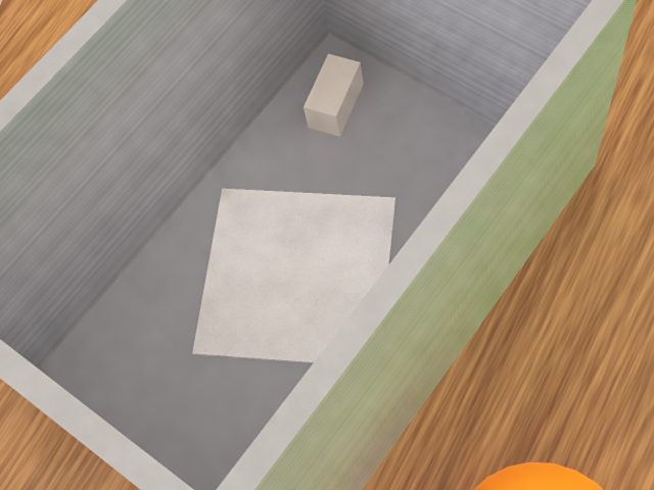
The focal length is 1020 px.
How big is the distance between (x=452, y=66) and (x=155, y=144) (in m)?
0.176

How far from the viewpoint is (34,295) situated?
21.08 inches

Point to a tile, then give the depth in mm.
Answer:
(289, 272), 584 mm

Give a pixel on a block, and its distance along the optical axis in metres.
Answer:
(333, 95), 0.606 metres

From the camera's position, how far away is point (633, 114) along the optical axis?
0.608 meters

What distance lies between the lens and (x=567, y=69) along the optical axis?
427 mm

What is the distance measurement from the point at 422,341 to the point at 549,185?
0.114m

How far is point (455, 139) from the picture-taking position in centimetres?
61.1

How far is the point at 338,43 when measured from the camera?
650 millimetres

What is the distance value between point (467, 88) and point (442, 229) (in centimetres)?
21.6

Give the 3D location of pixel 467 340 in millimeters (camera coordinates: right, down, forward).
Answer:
(77, 52, 556)

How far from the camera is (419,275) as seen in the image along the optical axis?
0.399m

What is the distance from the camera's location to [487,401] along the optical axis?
54.4cm

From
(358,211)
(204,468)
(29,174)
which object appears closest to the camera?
(29,174)

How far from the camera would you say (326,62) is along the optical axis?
617mm

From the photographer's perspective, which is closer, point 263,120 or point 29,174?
point 29,174

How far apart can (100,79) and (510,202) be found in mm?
201

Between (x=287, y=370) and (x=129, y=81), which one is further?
(x=287, y=370)

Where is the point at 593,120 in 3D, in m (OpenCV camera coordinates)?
(0.138, -0.064, 0.523)
